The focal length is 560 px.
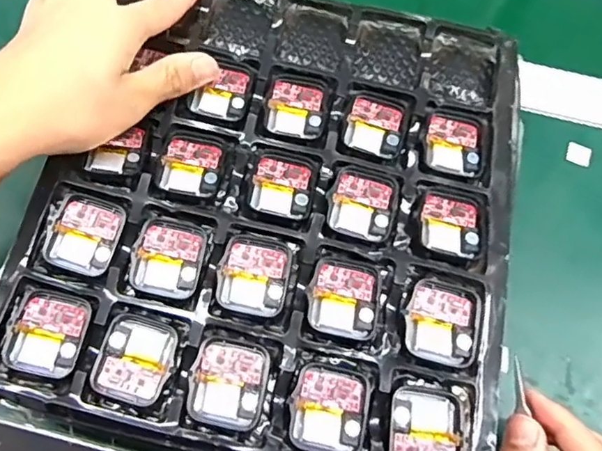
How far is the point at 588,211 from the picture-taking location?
41.5 centimetres

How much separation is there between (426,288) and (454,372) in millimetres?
45

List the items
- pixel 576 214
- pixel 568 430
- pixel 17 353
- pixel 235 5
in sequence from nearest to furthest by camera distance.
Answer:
pixel 17 353 < pixel 568 430 < pixel 235 5 < pixel 576 214

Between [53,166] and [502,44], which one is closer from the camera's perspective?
[53,166]

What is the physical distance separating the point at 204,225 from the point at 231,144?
0.178ft

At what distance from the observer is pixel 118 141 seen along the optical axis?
0.314 metres

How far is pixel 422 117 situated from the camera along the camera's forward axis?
35.1 cm

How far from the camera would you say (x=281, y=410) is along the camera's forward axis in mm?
281

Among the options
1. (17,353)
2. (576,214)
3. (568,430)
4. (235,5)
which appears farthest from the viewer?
(576,214)

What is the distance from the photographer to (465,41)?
380 millimetres

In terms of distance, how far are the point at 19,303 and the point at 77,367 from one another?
46 millimetres

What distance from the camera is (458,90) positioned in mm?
364

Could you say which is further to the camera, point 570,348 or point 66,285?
point 570,348

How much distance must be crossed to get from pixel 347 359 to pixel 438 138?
0.484 ft

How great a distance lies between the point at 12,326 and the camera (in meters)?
0.266

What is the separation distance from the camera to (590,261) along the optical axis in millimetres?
402

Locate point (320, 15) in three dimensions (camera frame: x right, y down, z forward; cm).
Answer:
(1.2, -14.2, 37.8)

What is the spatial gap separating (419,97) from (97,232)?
0.211 meters

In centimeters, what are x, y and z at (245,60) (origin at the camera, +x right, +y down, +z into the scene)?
(-3.6, -10.4, 34.8)

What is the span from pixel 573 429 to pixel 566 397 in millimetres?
71

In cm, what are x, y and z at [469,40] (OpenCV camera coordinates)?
(10.9, -12.2, 38.0)

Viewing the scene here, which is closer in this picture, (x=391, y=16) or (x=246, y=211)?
(x=246, y=211)

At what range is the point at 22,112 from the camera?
258 millimetres
